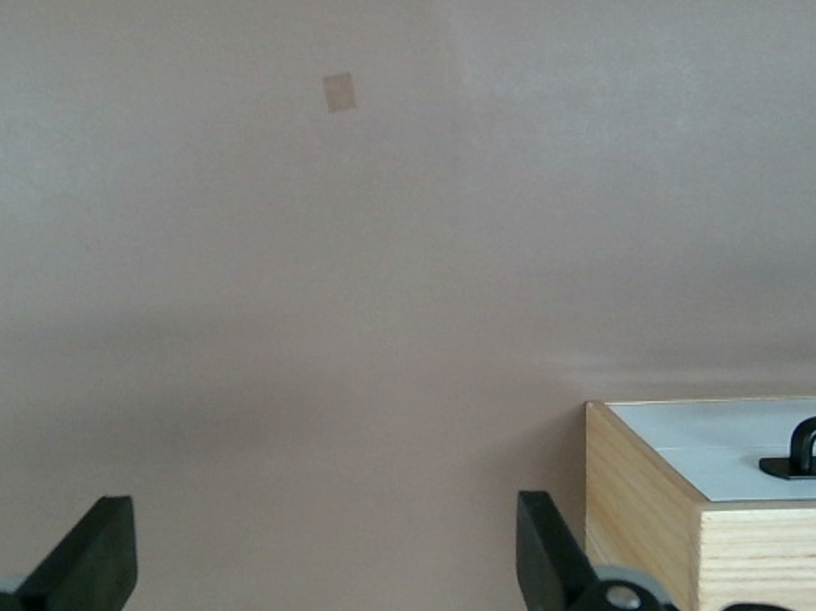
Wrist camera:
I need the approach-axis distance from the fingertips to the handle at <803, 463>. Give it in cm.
22.5 cm
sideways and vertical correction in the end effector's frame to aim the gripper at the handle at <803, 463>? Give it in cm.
right: 27.8 cm / down: 8.2 cm
